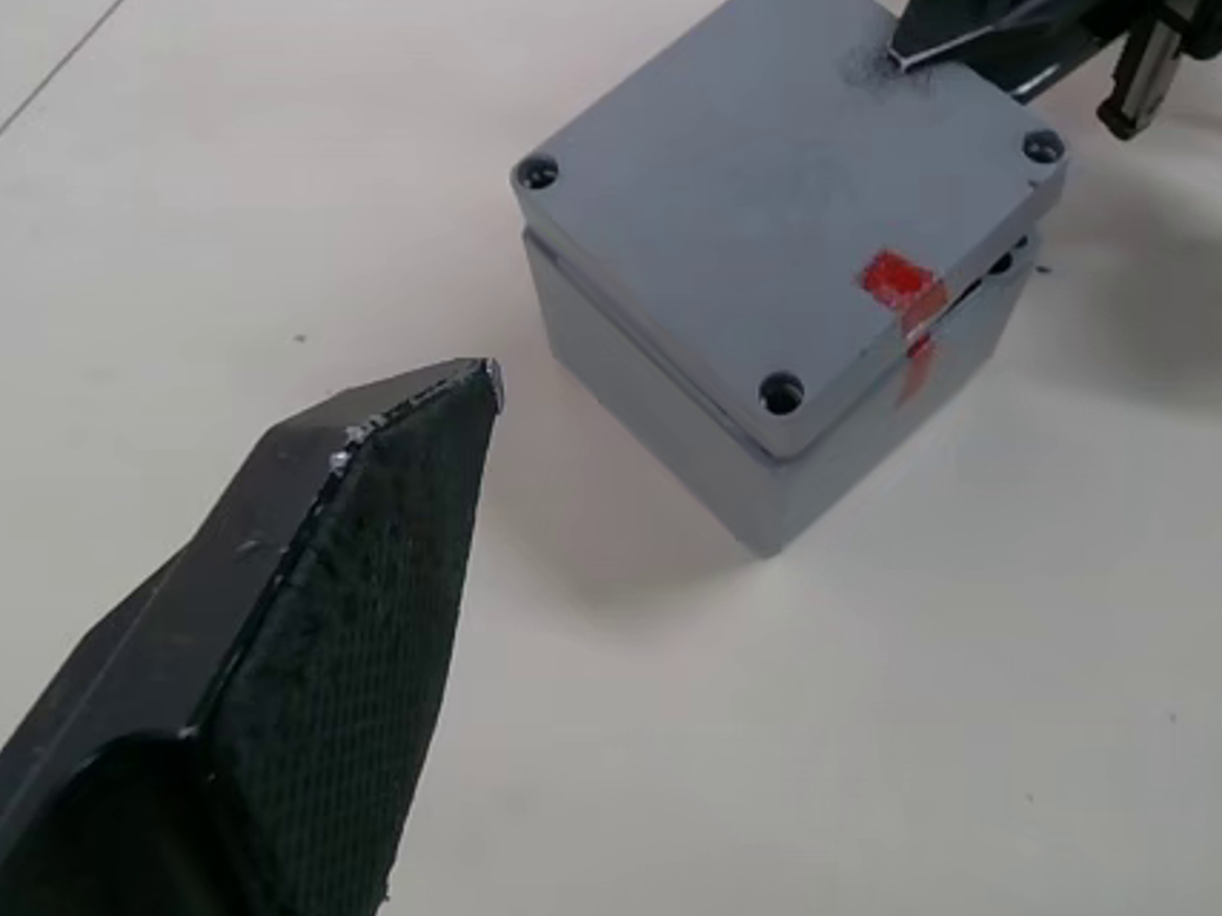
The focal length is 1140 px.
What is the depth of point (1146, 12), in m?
0.234
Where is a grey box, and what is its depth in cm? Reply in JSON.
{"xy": [682, 393], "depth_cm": 19.8}
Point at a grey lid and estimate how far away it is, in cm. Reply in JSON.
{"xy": [768, 170], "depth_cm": 19.8}
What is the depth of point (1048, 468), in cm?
24.4
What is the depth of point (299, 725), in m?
0.064
